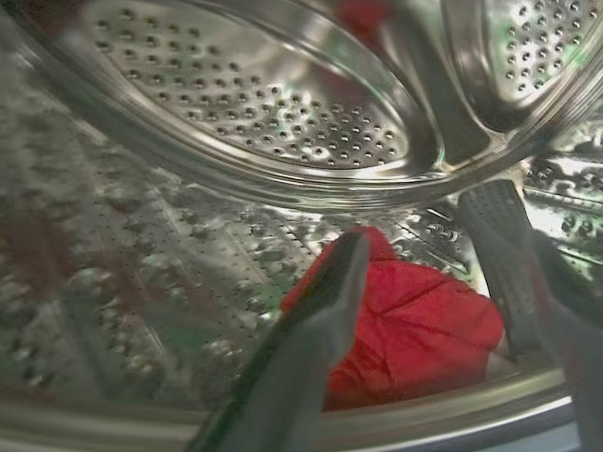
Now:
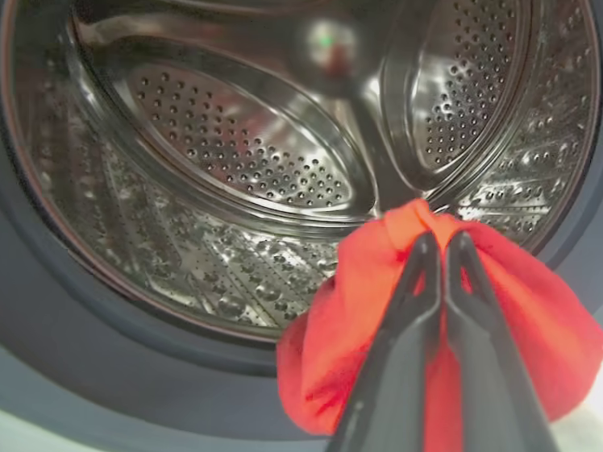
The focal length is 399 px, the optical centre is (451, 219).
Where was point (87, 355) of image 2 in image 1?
out of view
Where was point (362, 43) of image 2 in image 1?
out of view
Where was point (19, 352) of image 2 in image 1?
out of view
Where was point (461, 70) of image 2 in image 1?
out of view
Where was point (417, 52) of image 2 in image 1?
out of view
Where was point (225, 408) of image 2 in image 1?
out of view
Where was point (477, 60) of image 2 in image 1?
out of view
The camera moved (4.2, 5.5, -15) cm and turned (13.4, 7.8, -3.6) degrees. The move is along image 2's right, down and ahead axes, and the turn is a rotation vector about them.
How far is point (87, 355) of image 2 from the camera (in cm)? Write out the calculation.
In image 1: out of view, so can't triangulate
Estimated depth ≈ 17.9 cm
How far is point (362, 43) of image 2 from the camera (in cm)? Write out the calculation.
In image 1: out of view, so can't triangulate
Estimated depth ≈ 47.0 cm
